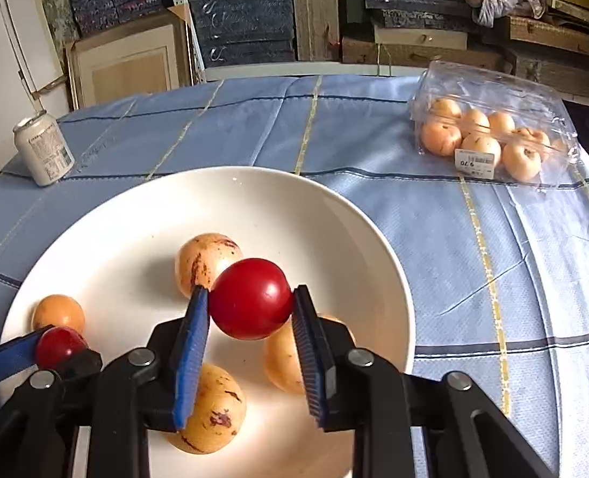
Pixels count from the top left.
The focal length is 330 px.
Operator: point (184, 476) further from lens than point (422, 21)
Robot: no
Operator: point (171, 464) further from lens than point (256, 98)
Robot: no
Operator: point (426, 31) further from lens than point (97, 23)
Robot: no
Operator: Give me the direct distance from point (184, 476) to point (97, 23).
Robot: The direct distance between point (184, 476) and point (97, 23) works out to 168.0 cm.
